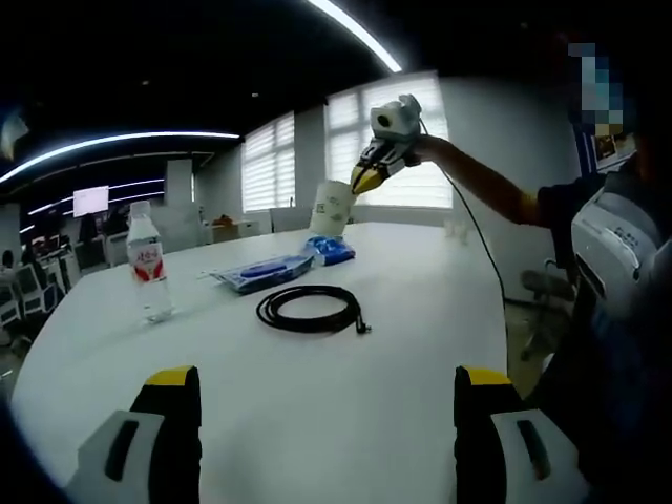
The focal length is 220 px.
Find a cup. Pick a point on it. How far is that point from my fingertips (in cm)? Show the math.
Where the fingertips would meet: at (328, 352), depth ≈ 12.4 cm
Cup: at (334, 198), depth ≈ 32.4 cm
Forward = object depth - fingertip depth = 32.4 - 12.4 = 20.0 cm
Right of the fingertips ≈ 0.4 cm
Down from the fingertips ≈ -15.3 cm
Straight-line distance = √(forward² + right² + down²) = √(20.0² + 0.4² + (-15.3)²) = 25.2 cm
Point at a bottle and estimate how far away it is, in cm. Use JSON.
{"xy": [143, 242], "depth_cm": 21.6}
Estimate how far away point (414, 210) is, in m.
2.356
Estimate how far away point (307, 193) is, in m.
3.208
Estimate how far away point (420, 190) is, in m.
2.258
